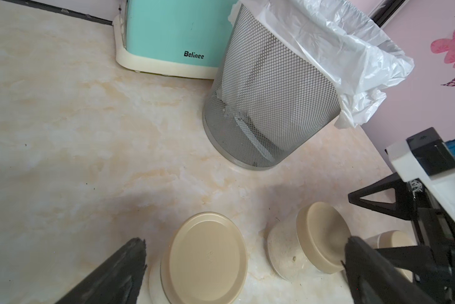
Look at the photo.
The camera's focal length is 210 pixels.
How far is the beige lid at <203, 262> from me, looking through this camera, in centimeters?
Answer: Depth: 19.5 centimeters.
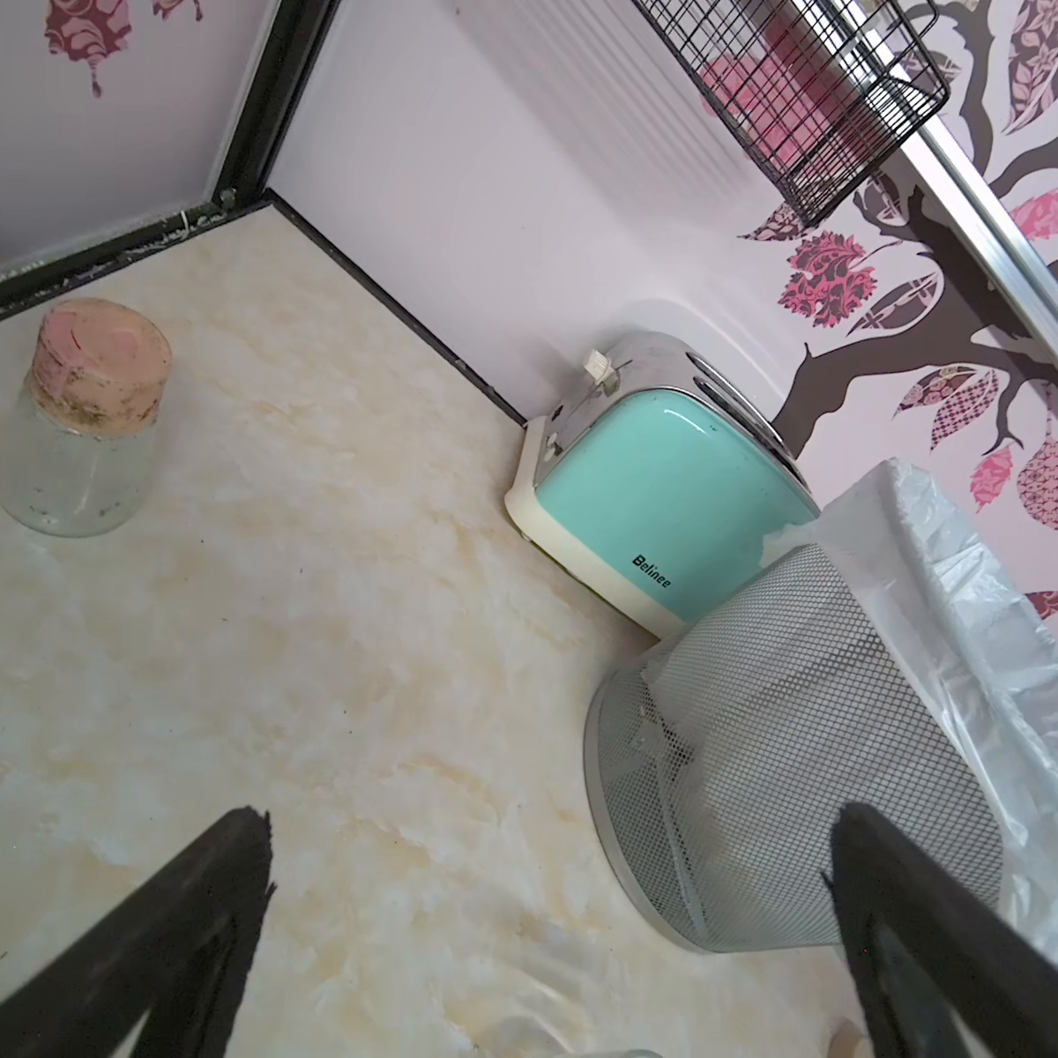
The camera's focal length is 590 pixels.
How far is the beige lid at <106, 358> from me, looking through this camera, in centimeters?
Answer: Depth: 25.2 centimeters.
